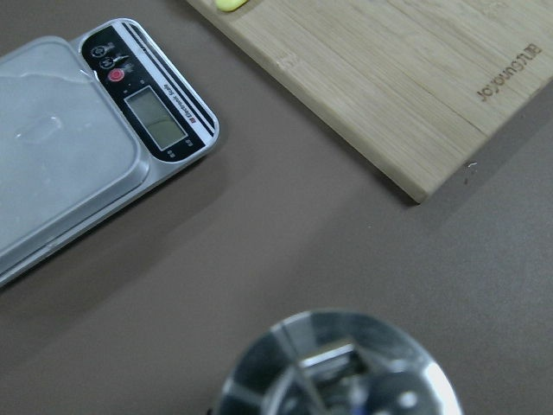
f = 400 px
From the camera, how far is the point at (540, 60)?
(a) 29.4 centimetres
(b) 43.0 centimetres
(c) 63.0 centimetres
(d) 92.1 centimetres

(a)

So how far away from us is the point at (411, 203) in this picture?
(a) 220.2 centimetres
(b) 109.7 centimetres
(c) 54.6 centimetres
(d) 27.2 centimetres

(d)

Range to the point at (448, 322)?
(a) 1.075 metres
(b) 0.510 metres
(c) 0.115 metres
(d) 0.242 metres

(d)

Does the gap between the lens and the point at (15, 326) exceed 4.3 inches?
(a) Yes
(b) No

(a)

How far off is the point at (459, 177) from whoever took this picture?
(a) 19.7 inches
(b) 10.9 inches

(b)

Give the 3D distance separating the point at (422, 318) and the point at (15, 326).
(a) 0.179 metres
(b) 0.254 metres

(b)

